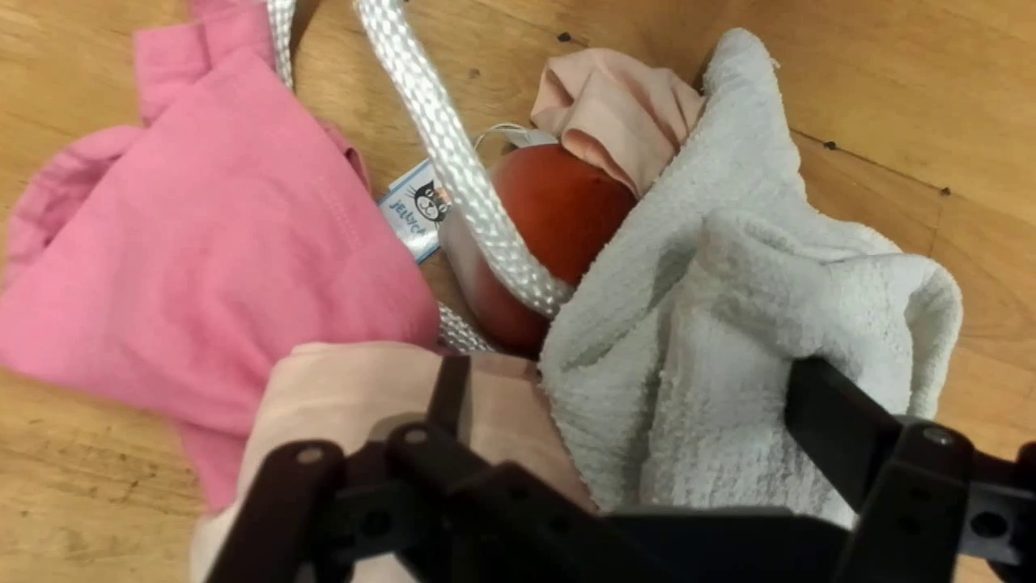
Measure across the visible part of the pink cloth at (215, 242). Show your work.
Real size ~ 13.4 cm
Edges: (41, 378), (345, 142)
Size in the image = sqrt((345 - 41)**2 + (378 - 142)**2) = 385 px
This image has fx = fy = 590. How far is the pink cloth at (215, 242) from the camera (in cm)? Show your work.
Distance = focal length * real size / size in the image = 590 * 13.4 / 385 = 20.5 cm
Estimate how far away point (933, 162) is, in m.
0.31
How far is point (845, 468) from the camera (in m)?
0.13
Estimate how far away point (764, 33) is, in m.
0.30
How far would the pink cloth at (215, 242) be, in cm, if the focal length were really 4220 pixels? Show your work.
Distance = focal length * real size / size in the image = 4220 * 13.4 / 385 = 146.9 cm
